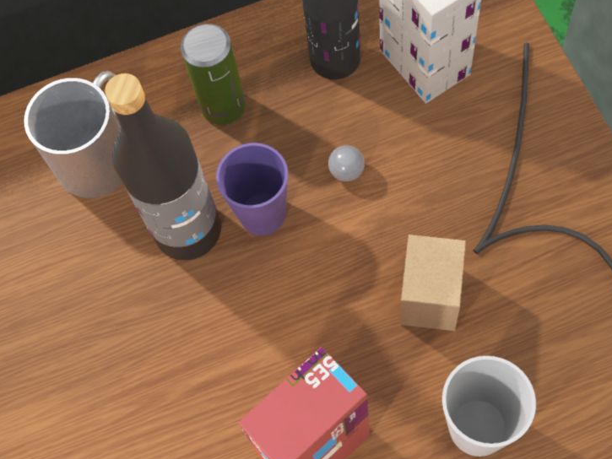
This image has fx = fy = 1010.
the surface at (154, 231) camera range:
104.4 cm
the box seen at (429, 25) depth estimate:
102.1 cm
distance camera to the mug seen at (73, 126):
115.8 cm
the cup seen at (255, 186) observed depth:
111.1 cm
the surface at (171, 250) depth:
108.1 cm
